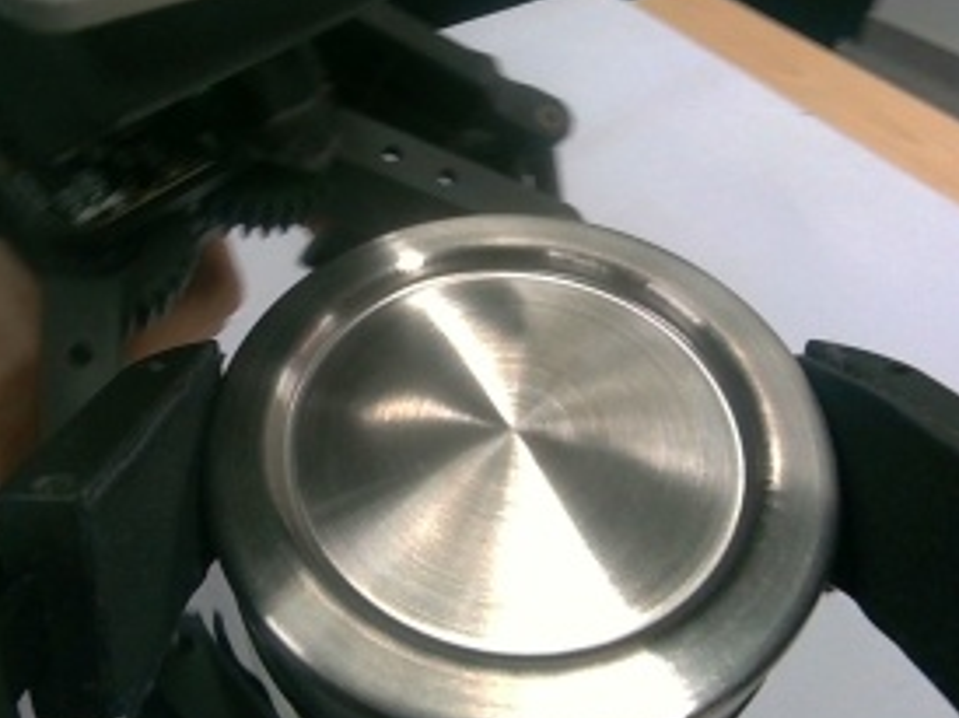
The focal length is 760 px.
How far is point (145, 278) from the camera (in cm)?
10.6
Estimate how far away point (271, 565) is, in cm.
7.1
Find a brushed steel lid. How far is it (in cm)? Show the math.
Position in the image: (519, 478)
Edge pixels: (215, 488), (831, 488)
Size in pixels = 831 − 215 = 616 px
Real size ≈ 6.1 cm
Depth = focal length × real size / size in pixels = 760 × 6.1 / 616 = 7.5 cm
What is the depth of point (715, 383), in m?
0.082
